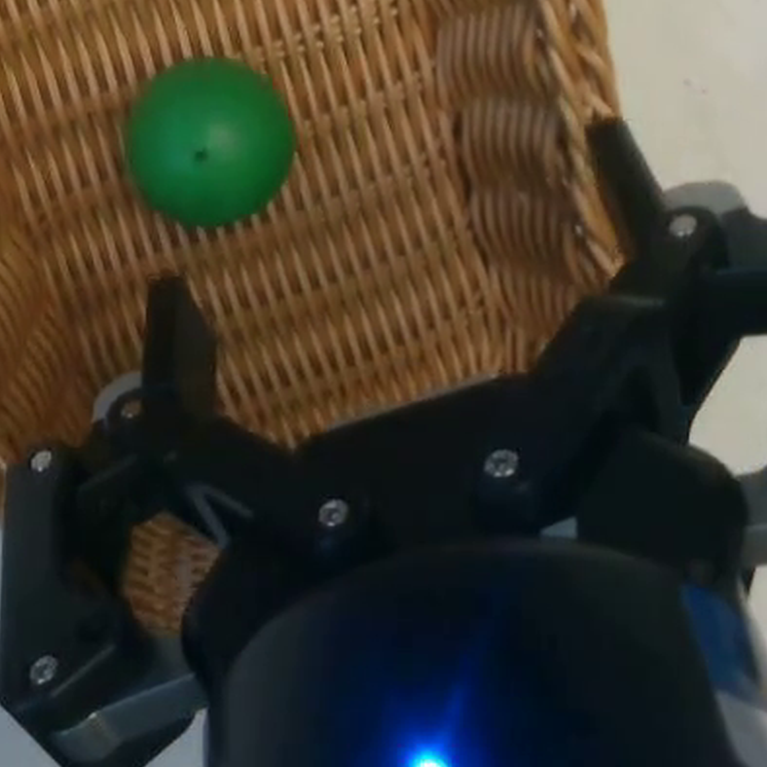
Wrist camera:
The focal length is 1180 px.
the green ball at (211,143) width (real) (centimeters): 5
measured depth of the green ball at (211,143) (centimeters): 31
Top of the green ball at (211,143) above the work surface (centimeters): 4
